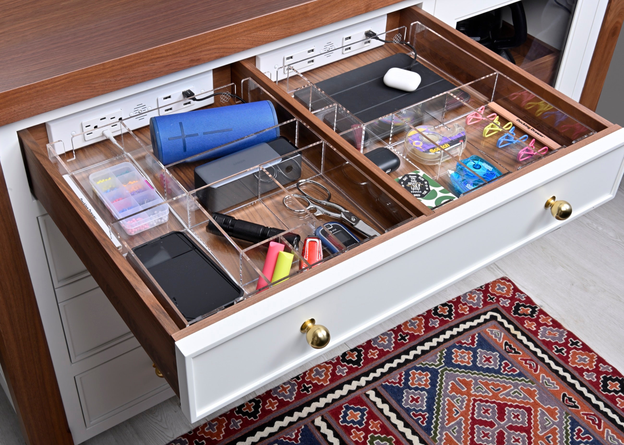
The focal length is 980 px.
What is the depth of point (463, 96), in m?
1.431
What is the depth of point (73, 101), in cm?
125.4
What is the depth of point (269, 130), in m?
1.319
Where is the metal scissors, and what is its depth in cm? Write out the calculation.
Location: (329, 205)
Edge pixels: (288, 195), (378, 234)
Size in pixels = sqrt((378 - 288)^2 + (234 - 195)^2) = 98 px
Real size: about 12.5 cm
Depth = focal length * real size / size in pixels = 980 * 12.5 / 98 = 125.0 cm
